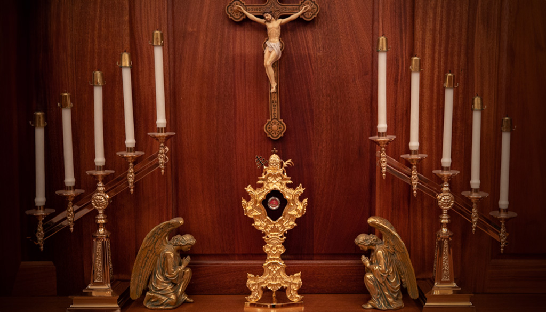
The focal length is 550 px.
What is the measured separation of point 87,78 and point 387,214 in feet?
3.65

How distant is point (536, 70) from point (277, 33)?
859mm

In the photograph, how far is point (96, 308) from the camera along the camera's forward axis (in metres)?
1.69

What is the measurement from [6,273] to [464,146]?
161 cm

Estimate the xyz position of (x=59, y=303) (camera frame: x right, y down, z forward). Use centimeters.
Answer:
(-71, 49, 183)

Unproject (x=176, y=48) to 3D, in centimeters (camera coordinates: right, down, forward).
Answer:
(-33, -36, 186)

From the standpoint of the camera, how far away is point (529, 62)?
1806 millimetres

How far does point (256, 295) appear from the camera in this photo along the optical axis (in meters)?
1.74

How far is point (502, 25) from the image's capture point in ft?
5.89

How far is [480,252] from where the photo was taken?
1865 mm

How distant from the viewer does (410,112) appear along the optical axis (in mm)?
1722

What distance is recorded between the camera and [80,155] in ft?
6.15

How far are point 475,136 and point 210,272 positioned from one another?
0.97 meters

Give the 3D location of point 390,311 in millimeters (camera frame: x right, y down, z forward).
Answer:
(361, 479, 1696)

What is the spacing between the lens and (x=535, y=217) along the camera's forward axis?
1.85 meters

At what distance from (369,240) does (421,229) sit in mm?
231

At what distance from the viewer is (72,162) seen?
1.74m

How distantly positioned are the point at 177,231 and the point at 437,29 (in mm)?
1107
